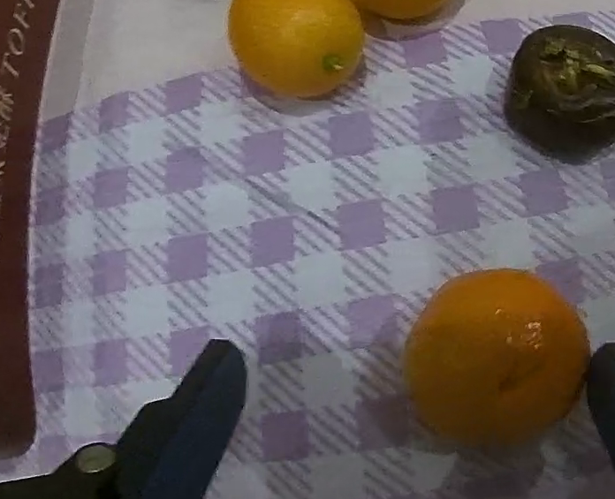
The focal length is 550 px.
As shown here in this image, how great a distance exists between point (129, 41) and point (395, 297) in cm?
13.3

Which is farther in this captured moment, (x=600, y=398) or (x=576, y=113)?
(x=576, y=113)

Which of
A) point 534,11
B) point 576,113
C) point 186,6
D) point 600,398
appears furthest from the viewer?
point 186,6

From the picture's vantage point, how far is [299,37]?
13.9 cm

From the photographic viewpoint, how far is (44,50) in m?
0.185

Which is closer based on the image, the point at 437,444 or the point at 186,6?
the point at 437,444

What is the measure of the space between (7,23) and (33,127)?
0.039 meters

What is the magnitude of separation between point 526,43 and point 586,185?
0.046m

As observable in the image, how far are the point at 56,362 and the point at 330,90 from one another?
125mm

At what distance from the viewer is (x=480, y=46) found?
16.1cm

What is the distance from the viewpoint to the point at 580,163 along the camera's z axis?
146 millimetres

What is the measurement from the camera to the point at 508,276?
11.8cm

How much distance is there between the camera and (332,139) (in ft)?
0.528

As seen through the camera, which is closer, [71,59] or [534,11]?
[534,11]

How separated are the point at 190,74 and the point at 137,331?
8.5 cm

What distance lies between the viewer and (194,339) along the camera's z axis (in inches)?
6.16

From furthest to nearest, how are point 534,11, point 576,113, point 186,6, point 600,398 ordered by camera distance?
point 186,6 > point 534,11 > point 576,113 > point 600,398

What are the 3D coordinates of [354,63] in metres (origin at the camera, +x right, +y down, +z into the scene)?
(0.013, -0.054, 0.151)

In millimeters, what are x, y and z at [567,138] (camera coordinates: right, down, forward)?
(72, -31, 137)

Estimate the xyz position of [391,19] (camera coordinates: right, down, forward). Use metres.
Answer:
(0.026, -0.076, 0.167)

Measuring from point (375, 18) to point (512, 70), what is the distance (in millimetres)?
52

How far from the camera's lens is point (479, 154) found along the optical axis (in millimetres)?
152

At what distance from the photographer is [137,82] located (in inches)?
7.06
